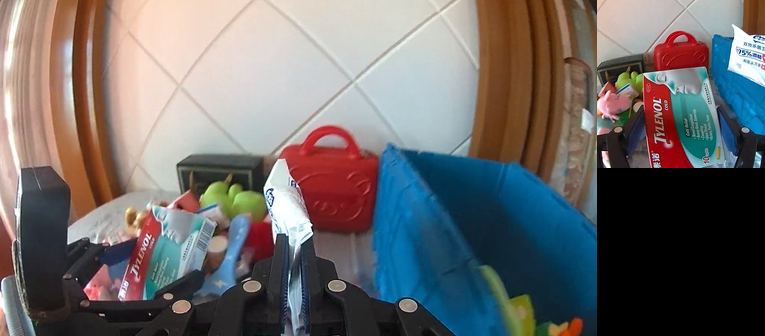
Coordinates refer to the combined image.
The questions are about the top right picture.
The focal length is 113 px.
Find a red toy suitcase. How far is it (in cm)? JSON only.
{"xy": [681, 54], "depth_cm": 54.2}
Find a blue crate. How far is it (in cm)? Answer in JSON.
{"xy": [764, 115], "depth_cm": 22.5}
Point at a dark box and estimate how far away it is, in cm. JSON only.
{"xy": [620, 67], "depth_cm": 51.7}
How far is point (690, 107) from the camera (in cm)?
10.0
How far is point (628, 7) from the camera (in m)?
0.490
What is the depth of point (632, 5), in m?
0.492
